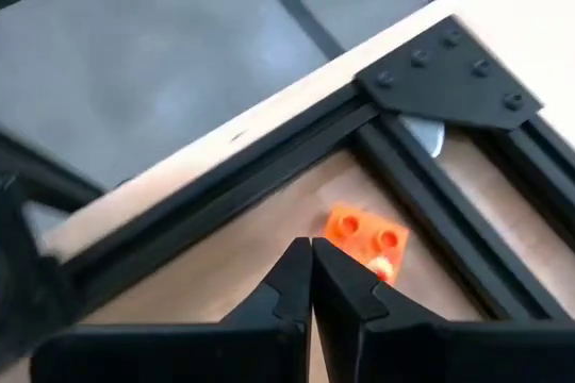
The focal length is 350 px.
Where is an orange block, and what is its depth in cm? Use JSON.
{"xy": [365, 236], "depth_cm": 14.4}
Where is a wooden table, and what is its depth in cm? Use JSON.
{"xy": [255, 239], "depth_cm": 15.6}
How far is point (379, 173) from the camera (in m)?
0.17
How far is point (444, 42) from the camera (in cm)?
17.7
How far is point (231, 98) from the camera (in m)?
1.14
